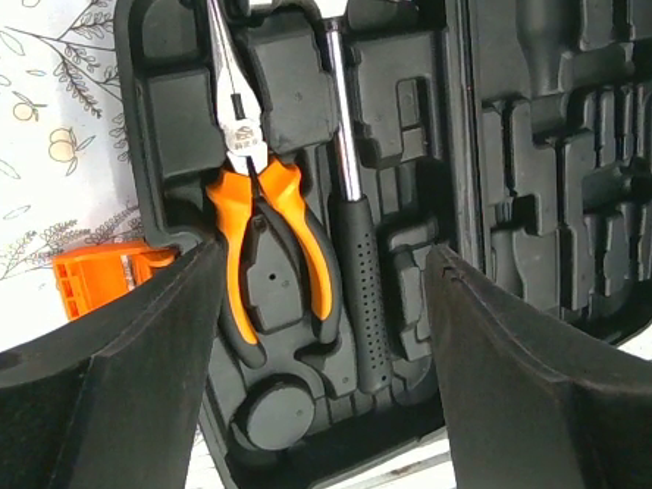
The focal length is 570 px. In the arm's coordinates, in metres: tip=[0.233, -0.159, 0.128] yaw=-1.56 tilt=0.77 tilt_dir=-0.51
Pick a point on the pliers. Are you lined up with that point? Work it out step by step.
Pliers: at (238, 113)
Going straight down, the gripper lands at: (223, 179)
Gap right in the image: about 0.007 m
Gap up in the image: about 0.026 m
Image right, in the arm's axes = (cos(yaw), sin(yaw)) = (cos(-1.56), sin(-1.56)) = (0.011, -1.000)
Image up, in the arm's axes = (-sin(yaw), cos(yaw)) = (1.000, 0.011)
Move = gap right * image right + gap up * image up = 0.007 * (0.011, -1.000) + 0.026 * (1.000, 0.011) = (0.026, -0.007) m
New position = tip + move = (0.233, -0.159) + (0.026, -0.007) = (0.259, -0.166) m
Length of the move = sqrt(0.026^2 + (-0.007)^2) = 0.027 m
Lined up (within 0.02 m)? 0.027 >= 0.02, so no
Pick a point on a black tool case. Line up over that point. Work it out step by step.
Black tool case: at (513, 93)
Going straight down, the gripper lands at: (223, 179)
Gap right in the image: about 0.154 m
Gap up in the image: about 0.029 m
Image right, in the arm's axes = (cos(yaw), sin(yaw)) = (cos(-1.56), sin(-1.56)) = (0.011, -1.000)
Image up, in the arm's axes = (-sin(yaw), cos(yaw)) = (1.000, 0.011)
Move = gap right * image right + gap up * image up = 0.154 * (0.011, -1.000) + 0.029 * (1.000, 0.011) = (0.031, -0.154) m
New position = tip + move = (0.233, -0.159) + (0.031, -0.154) = (0.264, -0.313) m
Length of the move = sqrt(0.031^2 + (-0.154)^2) = 0.157 m
Already lined up (within 0.02 m)? 0.157 >= 0.02, so no
